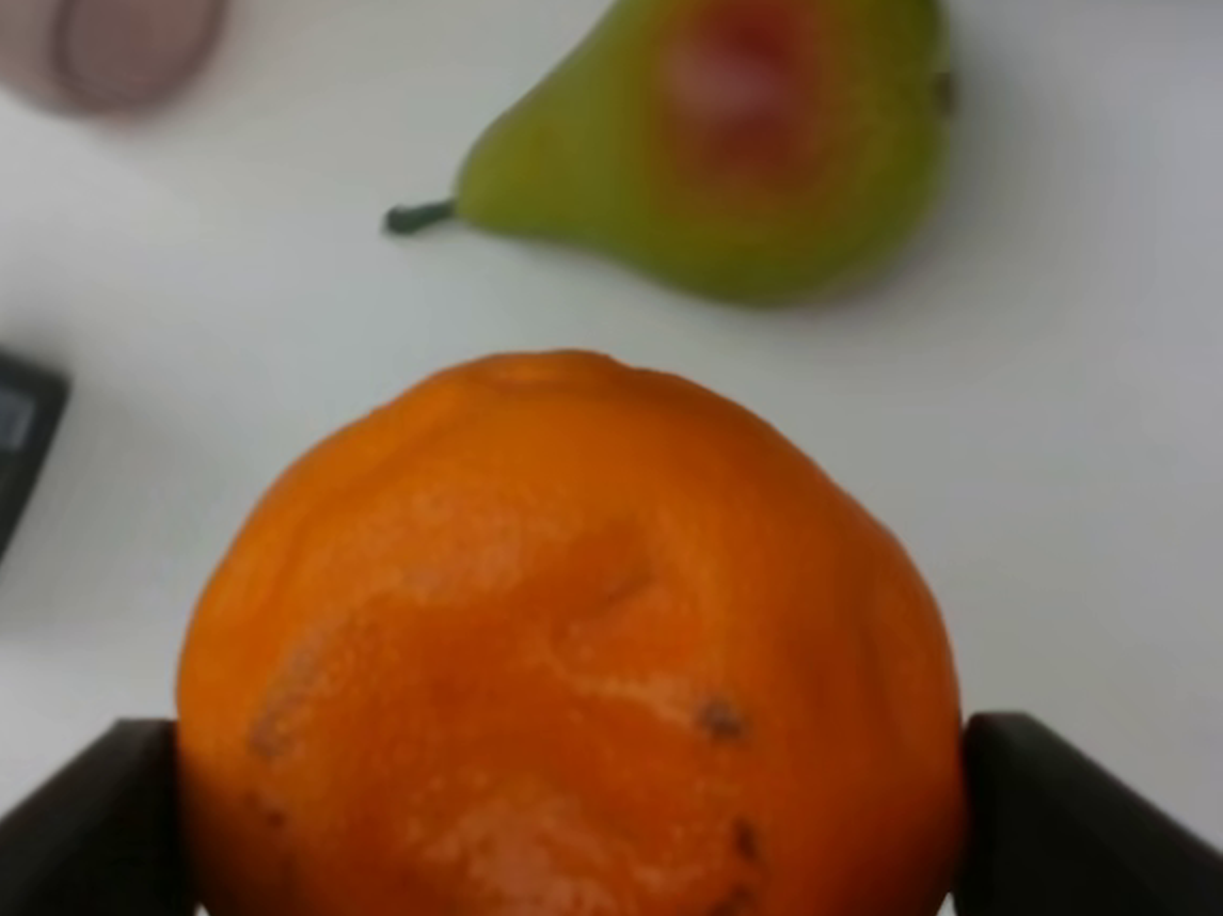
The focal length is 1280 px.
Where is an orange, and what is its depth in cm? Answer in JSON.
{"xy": [570, 662], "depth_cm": 9.5}
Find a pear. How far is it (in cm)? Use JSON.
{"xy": [739, 109], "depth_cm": 20.8}
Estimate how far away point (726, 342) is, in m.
0.267
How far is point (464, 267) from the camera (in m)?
0.280
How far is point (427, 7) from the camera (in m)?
0.290
